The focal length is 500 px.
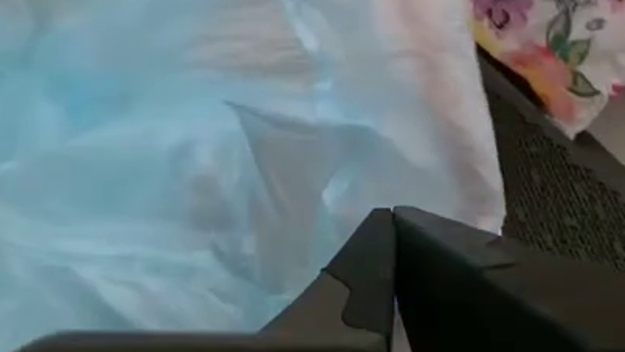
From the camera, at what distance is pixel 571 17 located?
1101mm

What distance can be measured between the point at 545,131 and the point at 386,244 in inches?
32.42

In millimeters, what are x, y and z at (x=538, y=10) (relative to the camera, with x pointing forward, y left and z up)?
(1158, -550, 402)

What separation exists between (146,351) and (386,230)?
0.06 m

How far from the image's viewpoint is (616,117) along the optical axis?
155.6 cm

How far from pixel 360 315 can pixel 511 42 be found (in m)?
1.38

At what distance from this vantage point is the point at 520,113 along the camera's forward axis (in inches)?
32.33

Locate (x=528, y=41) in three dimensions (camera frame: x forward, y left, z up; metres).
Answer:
(1.237, -0.556, 0.347)

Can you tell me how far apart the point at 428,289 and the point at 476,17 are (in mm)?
1402

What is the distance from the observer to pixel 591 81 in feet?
3.70

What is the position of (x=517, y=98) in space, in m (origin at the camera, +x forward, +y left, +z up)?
(0.834, -0.352, 0.133)

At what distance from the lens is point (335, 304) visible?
0.07m

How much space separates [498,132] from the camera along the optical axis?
2.636 feet

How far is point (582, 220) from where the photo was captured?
0.76 m

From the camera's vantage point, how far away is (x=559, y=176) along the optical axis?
0.78 meters

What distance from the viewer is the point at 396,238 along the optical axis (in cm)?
9.1
